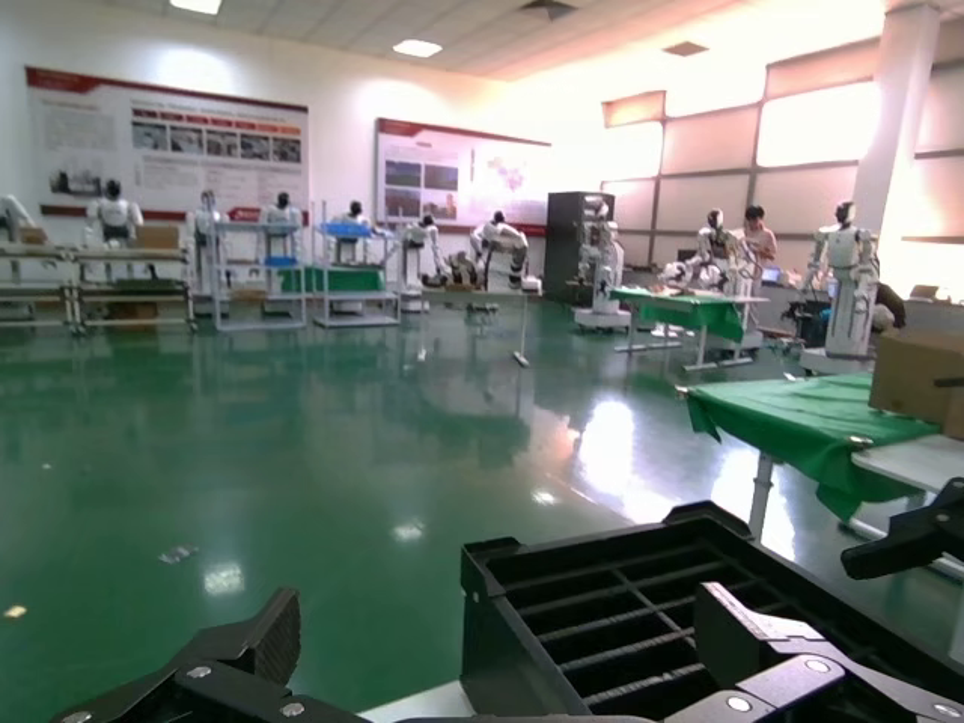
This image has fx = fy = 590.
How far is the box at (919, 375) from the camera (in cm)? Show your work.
Actual span ≈ 25.6 cm
Edge pixels: (916, 417), (924, 332)
Span in pixels = √((924 − 916)² + (417 − 332)²) = 85 px
Distance = focal length × actual span ÷ span in pixels = 590 × 25.6 ÷ 85 = 177.7 cm
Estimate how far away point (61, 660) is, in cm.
160.9
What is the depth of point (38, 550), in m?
2.09
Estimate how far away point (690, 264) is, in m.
6.27
